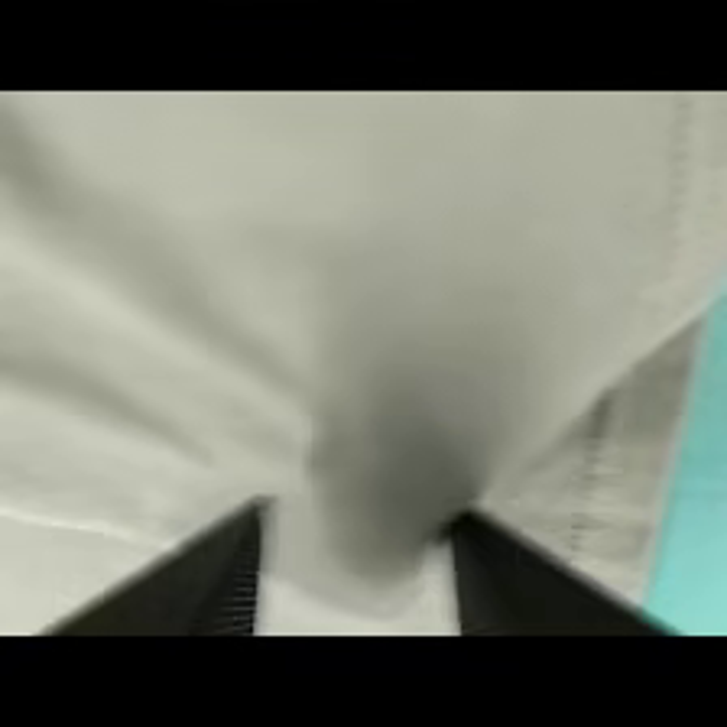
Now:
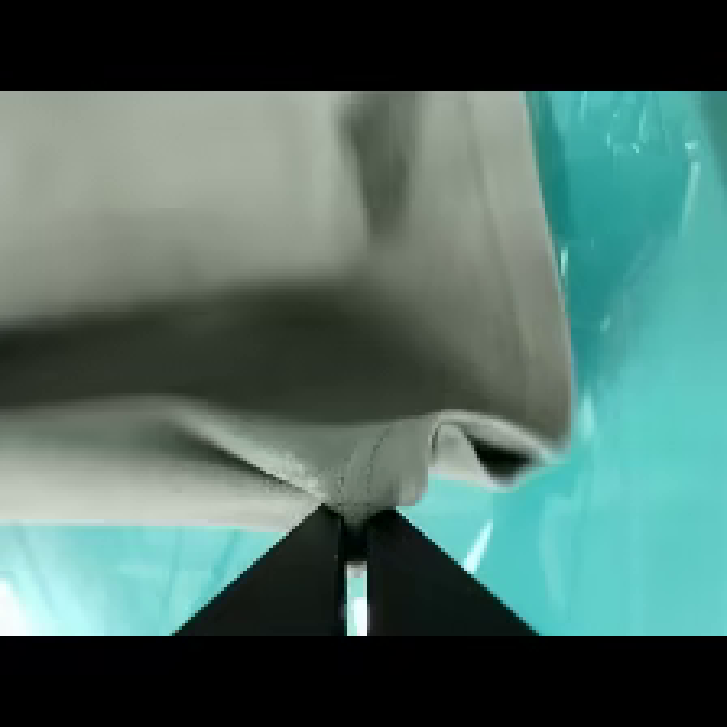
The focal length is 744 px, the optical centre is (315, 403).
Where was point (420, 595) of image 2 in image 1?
on the gripper
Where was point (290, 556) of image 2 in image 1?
on the gripper
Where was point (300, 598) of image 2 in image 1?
on the gripper
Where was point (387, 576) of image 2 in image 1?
on the gripper
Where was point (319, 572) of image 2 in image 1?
on the gripper
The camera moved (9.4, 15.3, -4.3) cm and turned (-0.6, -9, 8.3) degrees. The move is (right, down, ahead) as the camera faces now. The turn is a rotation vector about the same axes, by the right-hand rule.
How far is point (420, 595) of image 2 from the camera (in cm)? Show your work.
Same point in image 1: it moves with the camera, so can't triangulate
Estimated depth: about 11.7 cm
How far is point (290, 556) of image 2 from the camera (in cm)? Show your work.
Same point in image 1: it moves with the camera, so can't triangulate
Estimated depth: about 13.2 cm
